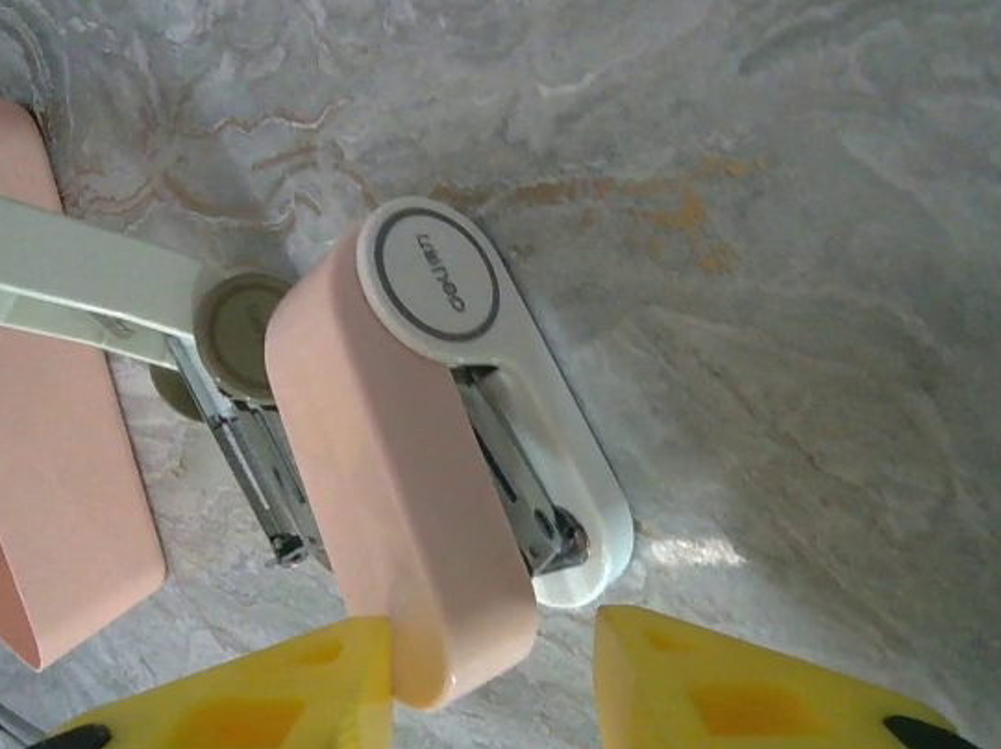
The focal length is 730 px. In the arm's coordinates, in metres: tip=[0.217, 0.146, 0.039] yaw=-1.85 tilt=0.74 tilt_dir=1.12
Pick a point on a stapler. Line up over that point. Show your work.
Stapler: pixel (404, 500)
Spot straight below the gripper: (497, 644)
Gap right in the picture: about -0.009 m
Gap up in the picture: about 0.021 m
Picture right, in the arm's axes = (cos(yaw), sin(yaw)) = (cos(-1.85), sin(-1.85)) = (-0.276, -0.961)
Picture up, in the arm's axes = (-sin(yaw), cos(yaw)) = (0.961, -0.276)
Move = gap right * picture right + gap up * picture up = -0.009 * (-0.276, -0.961) + 0.021 * (0.961, -0.276) = (0.023, 0.003) m
New position = tip + move = (0.217, 0.146) + (0.023, 0.003) = (0.240, 0.149) m
Distance to move = sqrt(0.023^2 + 0.003^2) = 0.023 m
Lined up to begin with (within 0.02 m)? 0.023 >= 0.02, so no
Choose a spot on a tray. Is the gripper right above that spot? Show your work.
Tray: pixel (6, 481)
Spot straight below the gripper: (497, 644)
Gap right in the picture: about -0.174 m
Gap up in the picture: about -0.029 m, ignoring height (the point only appears above the landing spot because of the viewpoint)
Picture right, in the arm's axes = (cos(yaw), sin(yaw)) = (cos(-1.85), sin(-1.85)) = (-0.276, -0.961)
Picture up, in the arm's axes = (-sin(yaw), cos(yaw)) = (0.961, -0.276)
Move = gap right * picture right + gap up * picture up = -0.174 * (-0.276, -0.961) + (-0.029) * (0.961, -0.276) = (0.020, 0.175) m
New position = tip + move = (0.217, 0.146) + (0.020, 0.175) = (0.237, 0.321) m
Distance to move = sqrt(0.020^2 + 0.175^2) = 0.176 m
Lined up (within 0.02 m)? 0.176 >= 0.02, so no
